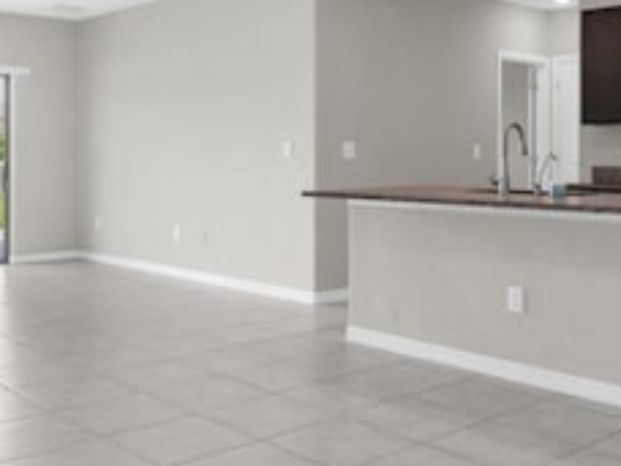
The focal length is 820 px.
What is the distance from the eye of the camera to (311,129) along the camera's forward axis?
6316 millimetres

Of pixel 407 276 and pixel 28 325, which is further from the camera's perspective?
pixel 28 325

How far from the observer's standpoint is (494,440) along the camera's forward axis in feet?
11.5

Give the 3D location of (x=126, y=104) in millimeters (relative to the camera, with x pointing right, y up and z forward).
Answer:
(-1920, 1359, 8480)

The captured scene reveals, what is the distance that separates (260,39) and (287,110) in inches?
28.5

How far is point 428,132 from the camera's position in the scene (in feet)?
23.7

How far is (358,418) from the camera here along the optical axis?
3.76 meters

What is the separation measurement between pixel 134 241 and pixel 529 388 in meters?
5.24

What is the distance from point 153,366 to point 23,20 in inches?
222

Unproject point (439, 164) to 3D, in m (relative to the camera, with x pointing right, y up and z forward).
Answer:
(1.16, 0.63, 7.34)

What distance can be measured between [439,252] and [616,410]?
126cm

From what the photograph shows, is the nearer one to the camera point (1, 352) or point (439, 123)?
point (1, 352)

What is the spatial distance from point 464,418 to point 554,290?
0.85 m

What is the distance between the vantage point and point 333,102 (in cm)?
639

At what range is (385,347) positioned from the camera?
5.01 metres

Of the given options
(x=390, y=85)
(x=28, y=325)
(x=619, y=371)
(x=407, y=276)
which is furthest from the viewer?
(x=390, y=85)

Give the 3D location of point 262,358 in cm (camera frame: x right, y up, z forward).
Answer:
(-27, -70, 483)

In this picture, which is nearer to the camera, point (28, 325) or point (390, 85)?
point (28, 325)

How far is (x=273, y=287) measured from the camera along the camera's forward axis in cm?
681

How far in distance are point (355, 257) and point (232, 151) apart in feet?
7.77

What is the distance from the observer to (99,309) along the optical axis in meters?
6.34

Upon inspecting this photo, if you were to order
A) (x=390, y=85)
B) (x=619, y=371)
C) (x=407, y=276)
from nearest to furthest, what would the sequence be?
(x=619, y=371) < (x=407, y=276) < (x=390, y=85)

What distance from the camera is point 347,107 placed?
6.51 m
